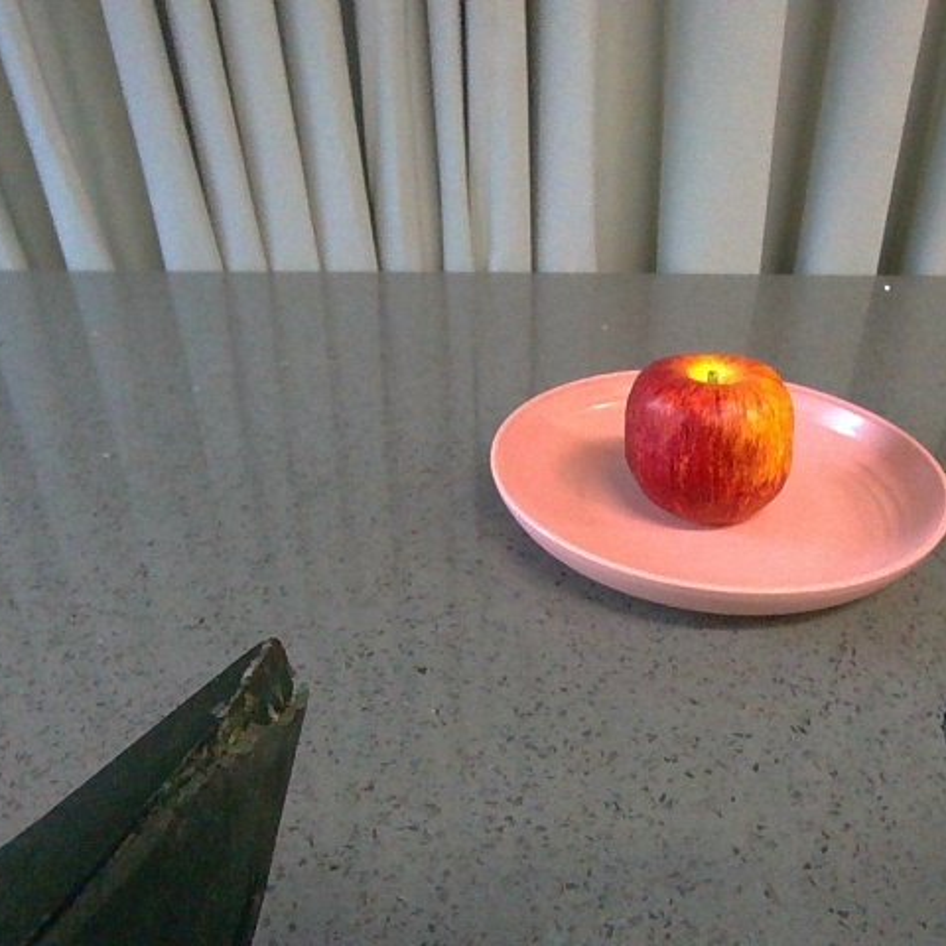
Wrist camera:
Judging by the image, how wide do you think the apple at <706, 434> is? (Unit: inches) Roughly 2.6 in.
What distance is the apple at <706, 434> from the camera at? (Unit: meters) Looks like 0.296 m.
